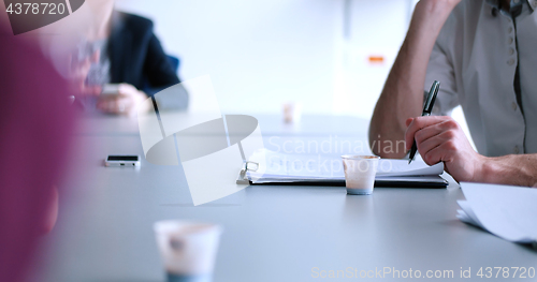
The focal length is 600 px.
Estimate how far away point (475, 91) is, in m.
1.21
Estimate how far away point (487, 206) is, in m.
0.67
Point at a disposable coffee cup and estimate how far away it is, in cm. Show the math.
Position in the image: (360, 173)
Opposite edges: (359, 194), (360, 156)
Span in the image = sqrt((360 - 359)^2 + (194 - 156)^2) = 38 px
Actual span ≈ 5.1 cm
Distance = focal length * actual span / span in the image = 600 * 5.1 / 38 = 80.5 cm
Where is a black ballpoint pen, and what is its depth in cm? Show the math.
Position in the image: (426, 113)
Opposite edges: (408, 163), (436, 80)
Span in the image = sqrt((436 - 408)^2 + (163 - 80)^2) = 88 px
Actual span ≈ 13.9 cm
Distance = focal length * actual span / span in the image = 600 * 13.9 / 88 = 94.8 cm
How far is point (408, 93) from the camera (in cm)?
118.5
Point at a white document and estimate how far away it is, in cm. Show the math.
Position in the image: (328, 168)
Opposite edges: (250, 171), (441, 168)
Span in the image = sqrt((441 - 250)^2 + (171 - 168)^2) = 191 px
Actual span ≈ 29.2 cm
Distance = focal length * actual span / span in the image = 600 * 29.2 / 191 = 91.7 cm
